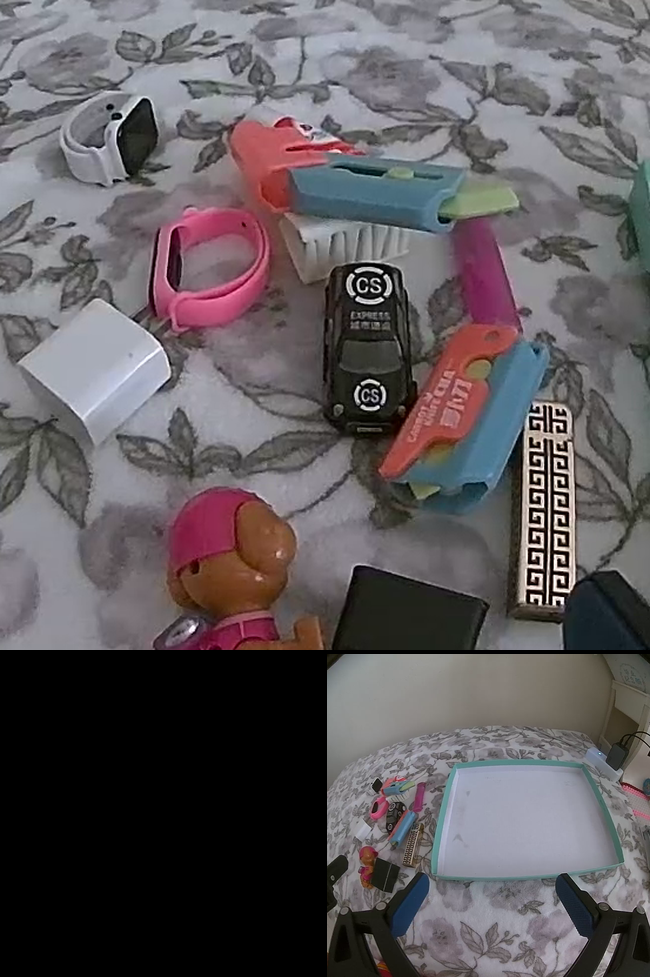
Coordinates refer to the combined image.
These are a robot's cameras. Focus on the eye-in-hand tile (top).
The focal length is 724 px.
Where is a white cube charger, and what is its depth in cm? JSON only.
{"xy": [97, 375], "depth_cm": 25.6}
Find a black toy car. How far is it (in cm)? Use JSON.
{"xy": [367, 346], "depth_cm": 25.9}
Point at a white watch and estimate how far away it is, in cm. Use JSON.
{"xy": [110, 138], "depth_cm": 33.9}
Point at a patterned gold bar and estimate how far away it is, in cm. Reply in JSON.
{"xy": [544, 509], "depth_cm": 22.4}
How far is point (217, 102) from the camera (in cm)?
38.2
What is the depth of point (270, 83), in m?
0.399
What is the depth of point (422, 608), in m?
0.195
